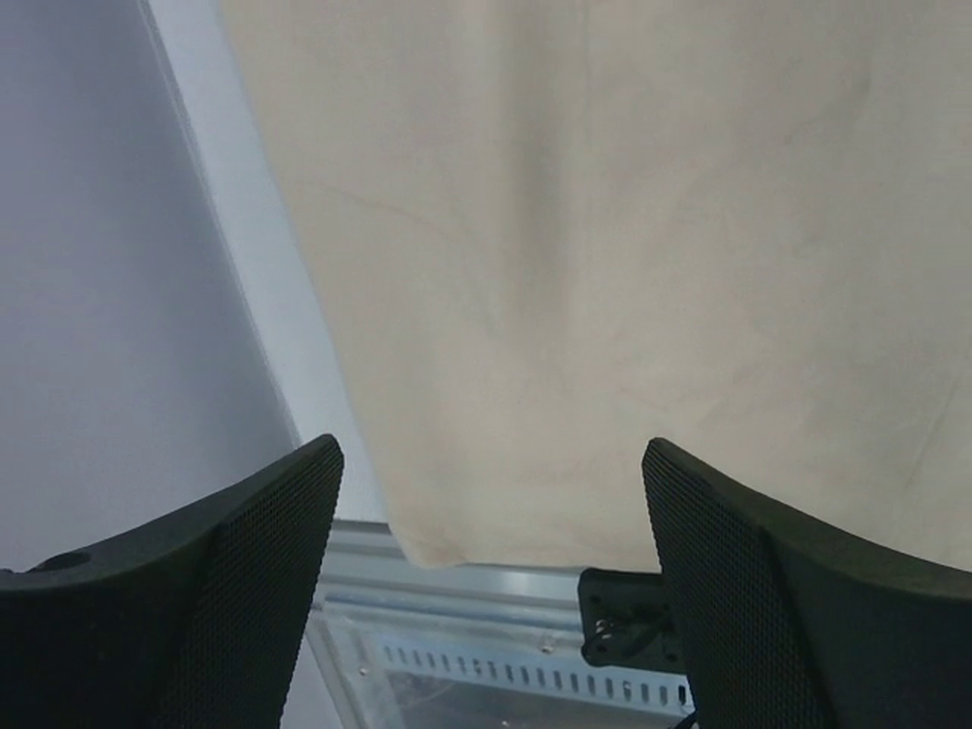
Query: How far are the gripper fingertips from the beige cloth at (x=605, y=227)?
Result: roughly 13.0 centimetres
